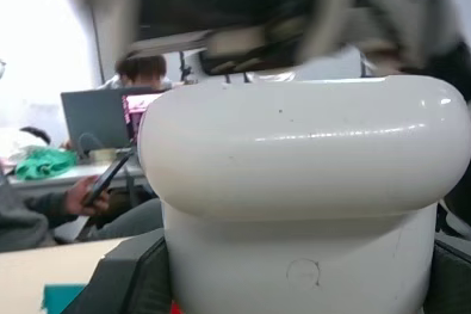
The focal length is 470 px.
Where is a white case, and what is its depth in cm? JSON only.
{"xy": [305, 207], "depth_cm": 7.7}
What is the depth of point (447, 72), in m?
0.292
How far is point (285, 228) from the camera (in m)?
0.083
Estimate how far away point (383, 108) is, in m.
0.076
